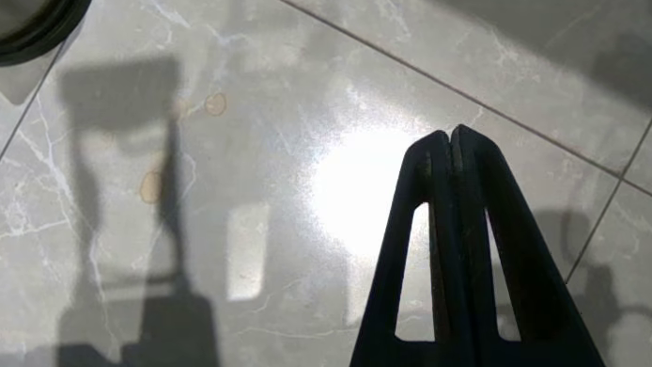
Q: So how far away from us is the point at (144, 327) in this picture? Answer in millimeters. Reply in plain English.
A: In this image, the depth of the point at (144, 327) is roughly 664 millimeters.
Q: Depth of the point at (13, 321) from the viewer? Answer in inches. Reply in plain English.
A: From where the picture was taken, the point at (13, 321) is about 27.2 inches away.
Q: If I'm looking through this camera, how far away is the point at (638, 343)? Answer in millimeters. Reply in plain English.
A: The point at (638, 343) appears at a camera distance of 557 millimeters.
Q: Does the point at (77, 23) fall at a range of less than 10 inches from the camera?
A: No.
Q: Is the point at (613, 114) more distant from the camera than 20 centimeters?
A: Yes.
